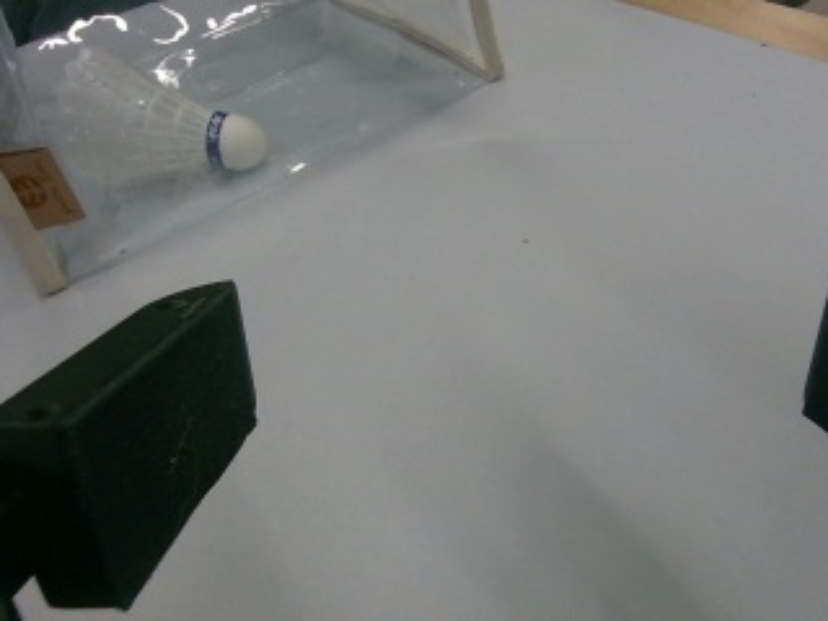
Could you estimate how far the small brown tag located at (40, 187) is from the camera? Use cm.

21.5 cm

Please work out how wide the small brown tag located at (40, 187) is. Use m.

0.018 m

